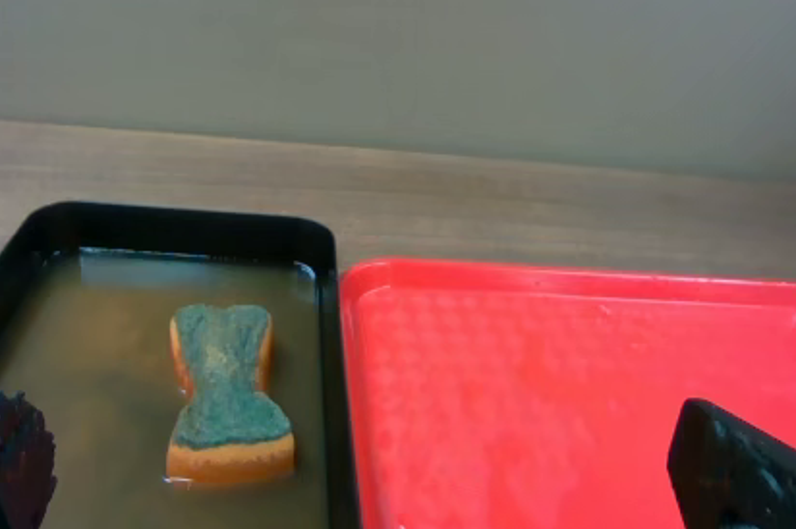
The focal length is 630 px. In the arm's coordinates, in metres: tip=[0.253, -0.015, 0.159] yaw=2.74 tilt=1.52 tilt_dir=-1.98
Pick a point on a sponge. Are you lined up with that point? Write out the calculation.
Sponge: at (227, 396)
Where the gripper would land, going straight down: below the image
Offset right in the image ≈ -0.040 m
Offset up in the image ≈ 0.135 m
Image right, in the arm's axes = (cos(yaw), sin(yaw)) = (cos(2.74), sin(2.74)) = (-0.920, 0.391)
Image up, in the arm's axes = (-sin(yaw), cos(yaw)) = (-0.391, -0.920)
Move = offset right × image right + offset up × image up = -0.040 × (-0.920, 0.391) + 0.135 × (-0.391, -0.920) = (-0.016, -0.140) m
Goal = tip + move = (0.253, -0.015) + (-0.016, -0.140) = (0.237, -0.155) m
Length of the move = √((-0.016)² + (-0.140)²) = 0.141 m
Lined up (within 0.02 m)? 0.141 ≥ 0.02, so no
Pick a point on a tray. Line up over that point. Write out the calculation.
Tray: at (594, 406)
Where the gripper would land, going straight down: below the image
Offset right in the image ≈ 0.155 m
Offset up in the image ≈ 0.184 m
Image right, in the arm's axes = (cos(yaw), sin(yaw)) = (cos(2.74), sin(2.74)) = (-0.920, 0.391)
Image up, in the arm's axes = (-sin(yaw), cos(yaw)) = (-0.391, -0.920)
Move = offset right × image right + offset up × image up = 0.155 × (-0.920, 0.391) + 0.184 × (-0.391, -0.920) = (-0.215, -0.109) m
Goal = tip + move = (0.253, -0.015) + (-0.215, -0.109) = (0.038, -0.124) m
Length of the move = √((-0.215)² + (-0.109)²) = 0.241 m
Lined up before the move (within 0.02 m)? 0.241 ≥ 0.02, so no
